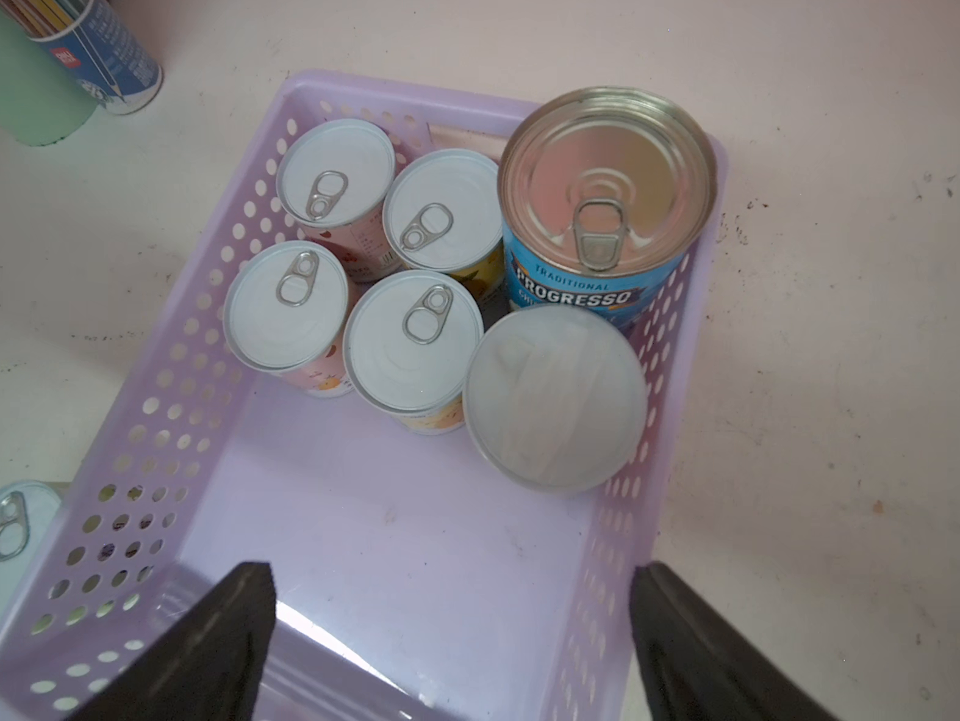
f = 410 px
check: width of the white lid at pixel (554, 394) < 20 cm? yes
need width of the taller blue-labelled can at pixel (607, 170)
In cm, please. I'd say 8.5 cm.
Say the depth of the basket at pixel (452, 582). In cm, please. 23.5 cm.
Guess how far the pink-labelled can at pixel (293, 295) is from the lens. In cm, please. It's 23.7 cm away.
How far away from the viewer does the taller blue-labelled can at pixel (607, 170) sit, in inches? Looks like 6.9 in.
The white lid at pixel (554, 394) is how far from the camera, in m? 0.174 m.
